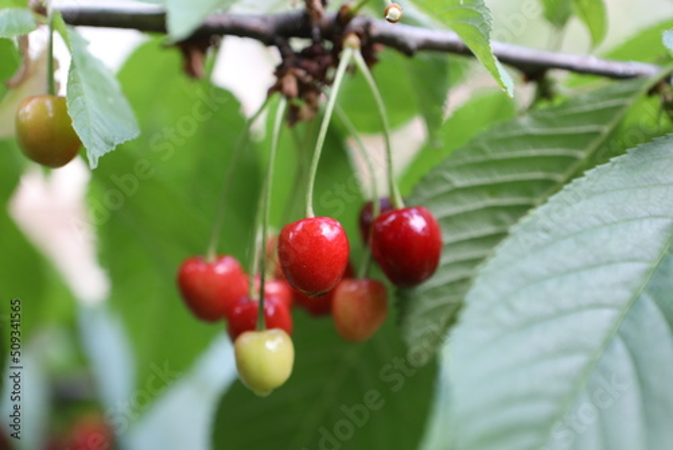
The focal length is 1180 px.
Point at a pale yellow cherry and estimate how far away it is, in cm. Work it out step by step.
Pixel: (264, 360)
Opposite edges: (259, 395), (268, 330)
Size in the image = sqrt((268 - 259)**2 + (395 - 330)**2) = 66 px
Real size ~ 1.7 cm
Depth = focal length * real size / size in the image = 1180 * 1.7 / 66 = 30.4 cm
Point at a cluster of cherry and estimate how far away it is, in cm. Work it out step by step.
Pixel: (310, 283)
Opposite edges: (202, 318), (439, 232)
Size in the image = sqrt((439 - 202)**2 + (318 - 232)**2) = 252 px
Real size ~ 6.9 cm
Depth = focal length * real size / size in the image = 1180 * 6.9 / 252 = 32.3 cm
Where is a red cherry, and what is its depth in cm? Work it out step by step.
Pixel: (407, 244)
Opposite edges: (404, 209), (411, 284)
Size in the image = sqrt((411 - 404)**2 + (284 - 209)**2) = 75 px
Real size ~ 2.1 cm
Depth = focal length * real size / size in the image = 1180 * 2.1 / 75 = 33.0 cm
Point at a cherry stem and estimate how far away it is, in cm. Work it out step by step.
Pixel: (267, 208)
Opposite edges: (259, 329), (283, 97)
Size in the image = sqrt((283 - 259)**2 + (329 - 97)**2) = 233 px
Real size ~ 6.3 cm
Depth = focal length * real size / size in the image = 1180 * 6.3 / 233 = 31.9 cm
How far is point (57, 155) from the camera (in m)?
0.310
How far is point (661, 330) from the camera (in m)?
0.262
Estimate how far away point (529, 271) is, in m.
0.277
